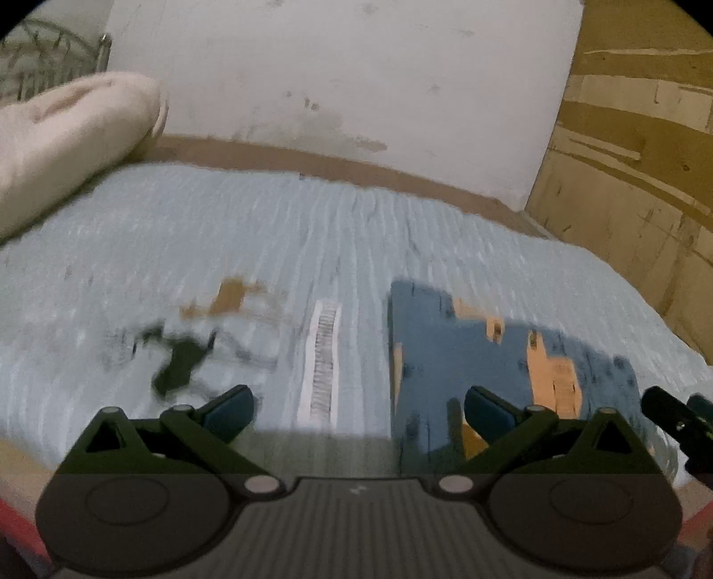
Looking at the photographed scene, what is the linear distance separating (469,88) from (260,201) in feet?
4.256

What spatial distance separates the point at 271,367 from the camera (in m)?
0.202

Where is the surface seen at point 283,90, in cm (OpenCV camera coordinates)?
(-36.5, -98.5, 123.7)

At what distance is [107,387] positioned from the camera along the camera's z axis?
14.2 cm

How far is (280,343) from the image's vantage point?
224 mm

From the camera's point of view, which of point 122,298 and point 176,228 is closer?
point 122,298

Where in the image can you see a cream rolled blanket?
[66, 146]

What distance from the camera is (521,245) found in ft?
1.948

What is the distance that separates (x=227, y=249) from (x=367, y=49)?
1371 millimetres

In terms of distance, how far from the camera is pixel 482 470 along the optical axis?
66 millimetres

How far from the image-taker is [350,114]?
1.316 meters

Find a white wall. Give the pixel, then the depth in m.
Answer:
(334,80), 1.226 m

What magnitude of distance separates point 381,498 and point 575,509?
0.123 ft

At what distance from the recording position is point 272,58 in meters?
1.140

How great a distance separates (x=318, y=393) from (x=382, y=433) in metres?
0.045

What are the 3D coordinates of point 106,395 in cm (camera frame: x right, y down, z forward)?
(-14.3, 4.9, 13.7)

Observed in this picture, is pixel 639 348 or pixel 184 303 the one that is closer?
pixel 184 303

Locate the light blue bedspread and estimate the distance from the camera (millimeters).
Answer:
(223, 232), 362 millimeters

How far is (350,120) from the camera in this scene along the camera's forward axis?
133.1cm

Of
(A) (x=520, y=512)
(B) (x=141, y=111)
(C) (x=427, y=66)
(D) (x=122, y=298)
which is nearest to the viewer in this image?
(A) (x=520, y=512)

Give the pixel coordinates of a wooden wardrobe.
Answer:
[637,156]

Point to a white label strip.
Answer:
[322, 360]

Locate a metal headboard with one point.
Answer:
[49,58]
